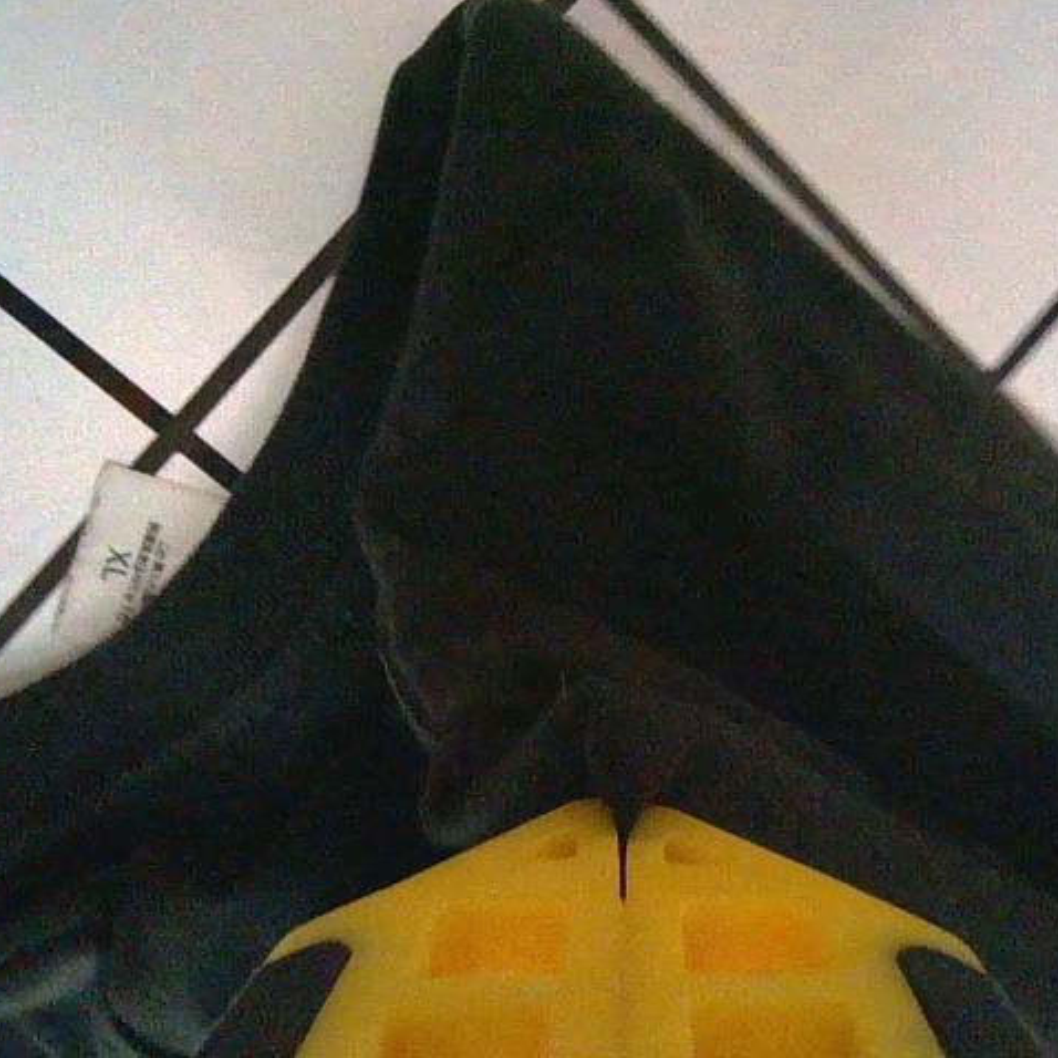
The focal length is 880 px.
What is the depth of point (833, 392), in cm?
15.3
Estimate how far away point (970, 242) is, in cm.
15.5
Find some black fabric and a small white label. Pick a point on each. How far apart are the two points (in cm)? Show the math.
Black fabric: at (685, 538), depth ~ 15.1 cm
Small white label: at (149, 521), depth ~ 14.2 cm
Gap in the image plane ~ 8.8 cm
Depth gap = 15.1 - 14.2 = 0.9 cm
Total distance = sqrt(gap in the image plane**2 + depth gap**2) = sqrt(8.8**2 + 0.9**2) = 8.8 cm
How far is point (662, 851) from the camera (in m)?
0.08
